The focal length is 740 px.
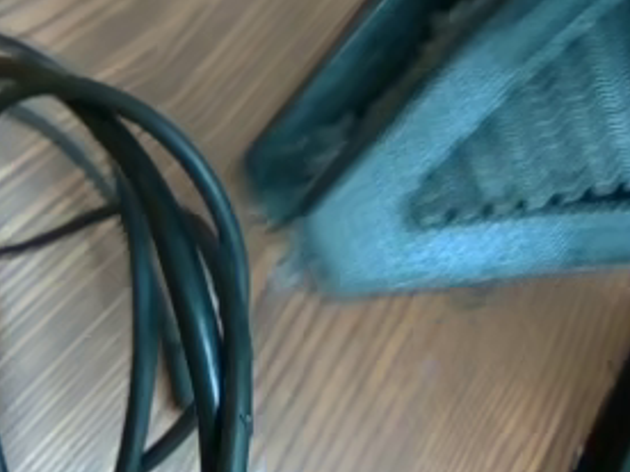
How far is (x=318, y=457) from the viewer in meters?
0.30

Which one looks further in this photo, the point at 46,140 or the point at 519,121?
the point at 46,140

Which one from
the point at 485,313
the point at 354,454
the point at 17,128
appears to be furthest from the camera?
the point at 485,313

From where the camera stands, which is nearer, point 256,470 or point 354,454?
point 256,470

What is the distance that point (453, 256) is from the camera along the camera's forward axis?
0.361 feet

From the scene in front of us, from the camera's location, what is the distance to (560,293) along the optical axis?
41.1 centimetres

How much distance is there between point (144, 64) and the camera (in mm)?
286

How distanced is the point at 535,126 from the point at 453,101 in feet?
0.04

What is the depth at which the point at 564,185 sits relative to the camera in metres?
0.11

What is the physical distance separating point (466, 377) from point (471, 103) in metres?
0.28

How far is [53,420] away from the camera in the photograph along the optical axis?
242 millimetres

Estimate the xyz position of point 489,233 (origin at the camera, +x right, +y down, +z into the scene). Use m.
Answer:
(0.025, 0.000, 0.110)

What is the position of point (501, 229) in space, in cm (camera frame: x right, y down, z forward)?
(2.6, -0.1, 11.0)

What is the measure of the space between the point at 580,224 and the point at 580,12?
0.03m

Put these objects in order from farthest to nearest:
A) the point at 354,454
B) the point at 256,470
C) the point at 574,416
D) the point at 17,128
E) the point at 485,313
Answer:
the point at 574,416, the point at 485,313, the point at 354,454, the point at 256,470, the point at 17,128

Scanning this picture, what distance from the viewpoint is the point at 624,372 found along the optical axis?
426 mm

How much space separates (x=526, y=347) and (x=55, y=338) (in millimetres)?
242

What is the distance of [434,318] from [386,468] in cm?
7.4

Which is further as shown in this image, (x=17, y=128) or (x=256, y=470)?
(x=256, y=470)

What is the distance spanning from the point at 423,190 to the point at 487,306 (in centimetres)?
28.2

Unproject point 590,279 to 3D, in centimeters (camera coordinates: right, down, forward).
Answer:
(15.0, 2.4, 42.8)

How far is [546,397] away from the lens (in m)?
0.39

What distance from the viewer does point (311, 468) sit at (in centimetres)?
30.0
